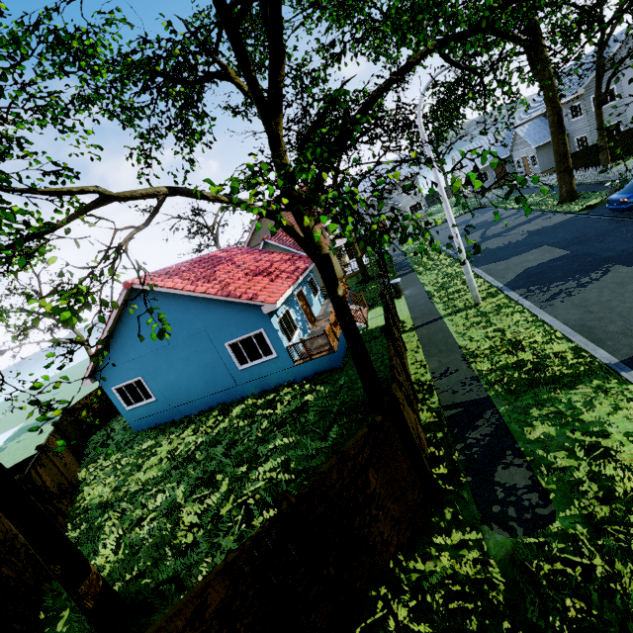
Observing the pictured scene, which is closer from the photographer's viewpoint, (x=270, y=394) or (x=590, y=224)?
(x=270, y=394)

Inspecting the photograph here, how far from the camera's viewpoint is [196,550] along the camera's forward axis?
764cm

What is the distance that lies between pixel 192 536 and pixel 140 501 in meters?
3.77

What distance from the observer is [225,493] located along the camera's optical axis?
30.1ft

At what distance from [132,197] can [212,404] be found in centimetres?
1129

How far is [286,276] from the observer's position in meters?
16.3

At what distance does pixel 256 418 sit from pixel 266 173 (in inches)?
397

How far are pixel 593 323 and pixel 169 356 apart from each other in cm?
1609

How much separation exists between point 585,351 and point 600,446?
3.36 meters

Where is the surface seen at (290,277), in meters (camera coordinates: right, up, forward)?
(-1.35, 2.01, 16.30)

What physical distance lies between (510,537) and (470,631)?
5.07ft

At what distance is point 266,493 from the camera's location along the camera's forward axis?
8961 mm

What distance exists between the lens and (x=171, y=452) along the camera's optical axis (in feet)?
43.2

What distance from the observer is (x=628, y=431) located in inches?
239

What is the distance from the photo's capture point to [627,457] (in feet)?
18.7

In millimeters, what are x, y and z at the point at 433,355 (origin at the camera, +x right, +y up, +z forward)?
(4227, -1409, 11414)

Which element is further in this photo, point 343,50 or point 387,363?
point 343,50

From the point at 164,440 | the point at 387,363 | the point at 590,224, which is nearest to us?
the point at 387,363

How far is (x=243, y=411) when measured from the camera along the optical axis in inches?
527

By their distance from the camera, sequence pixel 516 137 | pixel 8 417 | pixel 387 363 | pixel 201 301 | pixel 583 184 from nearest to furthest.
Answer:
pixel 387 363 < pixel 201 301 < pixel 583 184 < pixel 516 137 < pixel 8 417

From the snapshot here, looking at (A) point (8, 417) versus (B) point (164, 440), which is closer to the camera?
(B) point (164, 440)

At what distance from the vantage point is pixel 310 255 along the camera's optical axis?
861cm

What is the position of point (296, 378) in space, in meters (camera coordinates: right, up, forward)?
(-0.90, -2.74, 14.04)
